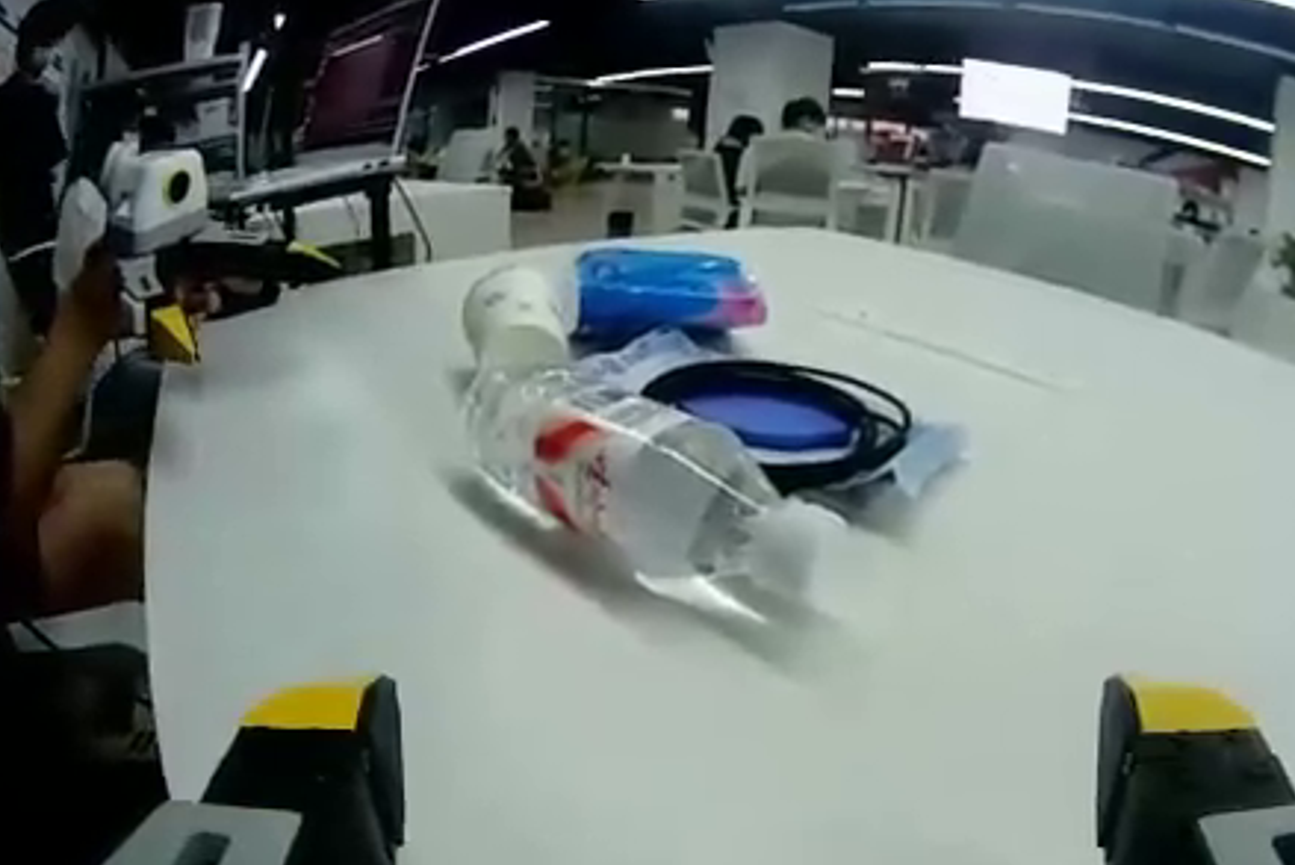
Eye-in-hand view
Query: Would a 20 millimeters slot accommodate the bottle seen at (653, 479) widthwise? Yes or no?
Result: No
